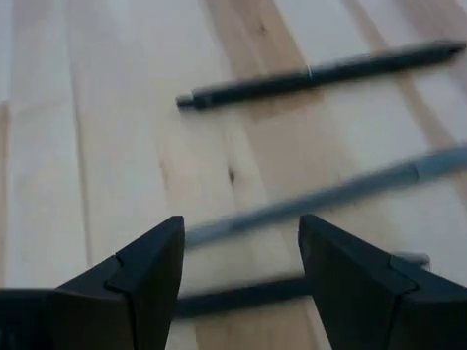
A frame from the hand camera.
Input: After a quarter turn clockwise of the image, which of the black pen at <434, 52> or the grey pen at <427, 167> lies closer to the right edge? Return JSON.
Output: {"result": "the black pen"}
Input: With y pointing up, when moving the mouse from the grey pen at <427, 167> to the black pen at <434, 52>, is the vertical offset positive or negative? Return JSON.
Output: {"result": "positive"}
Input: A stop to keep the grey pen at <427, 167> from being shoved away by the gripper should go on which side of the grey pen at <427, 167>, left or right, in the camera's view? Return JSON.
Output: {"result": "right"}
